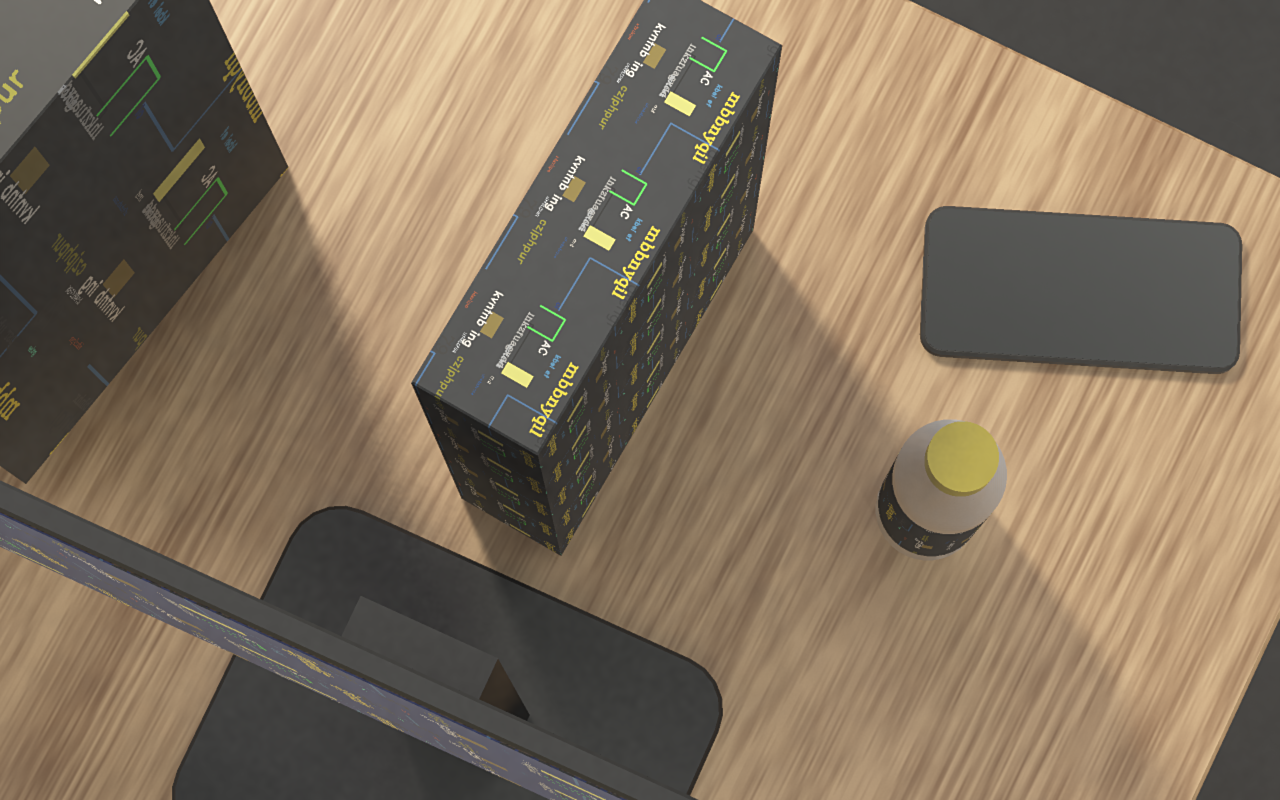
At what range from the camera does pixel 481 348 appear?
3.221 feet

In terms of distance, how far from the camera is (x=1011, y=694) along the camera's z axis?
123.2cm

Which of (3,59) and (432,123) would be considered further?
(432,123)

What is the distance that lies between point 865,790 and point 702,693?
8.8cm

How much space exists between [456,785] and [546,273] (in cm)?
32.3

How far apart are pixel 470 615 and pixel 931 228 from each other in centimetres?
28.7

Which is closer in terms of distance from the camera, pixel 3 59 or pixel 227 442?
pixel 3 59

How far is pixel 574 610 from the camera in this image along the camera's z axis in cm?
123.0

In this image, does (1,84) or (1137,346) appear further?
(1137,346)

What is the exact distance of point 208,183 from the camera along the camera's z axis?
1193 millimetres

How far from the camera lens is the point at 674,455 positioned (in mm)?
1254

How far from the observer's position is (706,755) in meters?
1.218

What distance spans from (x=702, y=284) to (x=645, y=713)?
0.201 meters

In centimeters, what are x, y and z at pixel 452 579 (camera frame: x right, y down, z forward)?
(-8.7, 8.4, 123.3)

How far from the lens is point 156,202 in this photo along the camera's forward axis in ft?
3.773

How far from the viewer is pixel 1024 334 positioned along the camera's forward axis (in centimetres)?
125.7

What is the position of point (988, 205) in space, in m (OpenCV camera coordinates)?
(0.168, -0.094, 1.278)
